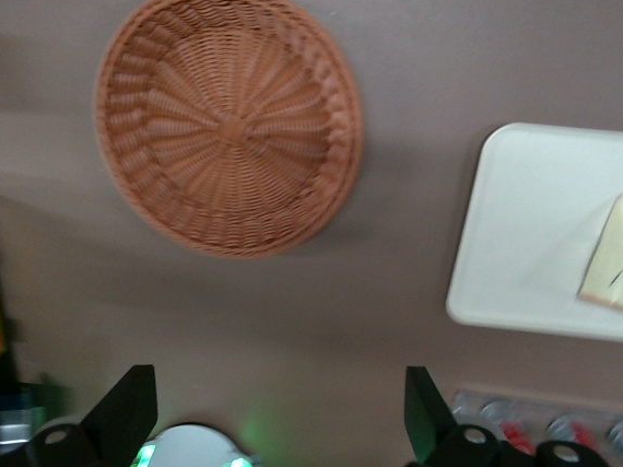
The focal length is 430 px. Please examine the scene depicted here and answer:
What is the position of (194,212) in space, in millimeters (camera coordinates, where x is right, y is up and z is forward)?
(-147, 26, 532)

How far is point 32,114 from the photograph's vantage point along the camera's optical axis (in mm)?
526

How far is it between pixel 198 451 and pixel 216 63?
561 mm

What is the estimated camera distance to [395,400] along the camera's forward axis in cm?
65.0

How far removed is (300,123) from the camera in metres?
0.49

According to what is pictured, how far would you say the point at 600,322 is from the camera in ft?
1.85

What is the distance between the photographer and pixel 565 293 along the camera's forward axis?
552mm

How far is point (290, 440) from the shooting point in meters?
0.70

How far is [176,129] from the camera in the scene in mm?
506

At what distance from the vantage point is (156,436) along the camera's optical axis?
0.69 metres

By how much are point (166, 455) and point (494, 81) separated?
68.9cm

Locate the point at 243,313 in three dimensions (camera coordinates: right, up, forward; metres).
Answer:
(-0.098, -0.115, 0.612)

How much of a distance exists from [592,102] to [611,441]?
1.660ft

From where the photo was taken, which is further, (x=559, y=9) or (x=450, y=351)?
(x=450, y=351)

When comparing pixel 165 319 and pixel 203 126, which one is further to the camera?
pixel 165 319

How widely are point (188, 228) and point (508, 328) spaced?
1.480 ft

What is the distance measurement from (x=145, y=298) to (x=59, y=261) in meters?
0.13

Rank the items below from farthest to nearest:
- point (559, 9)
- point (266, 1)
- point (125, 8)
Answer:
1. point (125, 8)
2. point (559, 9)
3. point (266, 1)

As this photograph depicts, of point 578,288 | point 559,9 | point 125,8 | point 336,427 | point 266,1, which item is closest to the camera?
point 266,1

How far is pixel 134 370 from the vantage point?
0.464ft

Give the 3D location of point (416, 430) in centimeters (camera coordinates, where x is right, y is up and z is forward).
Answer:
(3.2, -6.0, 12.8)

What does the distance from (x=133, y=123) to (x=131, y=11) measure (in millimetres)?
120
